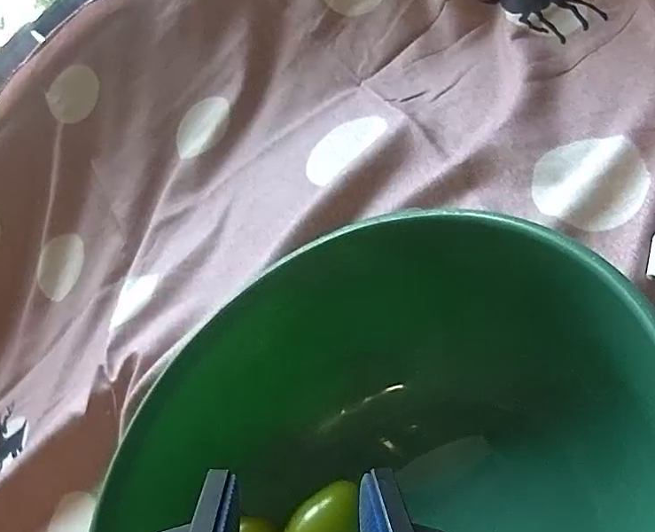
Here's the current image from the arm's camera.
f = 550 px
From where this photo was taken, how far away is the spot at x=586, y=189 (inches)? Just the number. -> 9.9
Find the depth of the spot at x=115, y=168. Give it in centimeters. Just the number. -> 51.5
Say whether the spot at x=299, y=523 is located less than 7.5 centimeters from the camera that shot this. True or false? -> false
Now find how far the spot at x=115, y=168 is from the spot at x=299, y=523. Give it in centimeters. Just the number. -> 43.4
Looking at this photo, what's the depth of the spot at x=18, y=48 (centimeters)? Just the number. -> 110.3
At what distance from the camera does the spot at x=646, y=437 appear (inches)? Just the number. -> 5.2
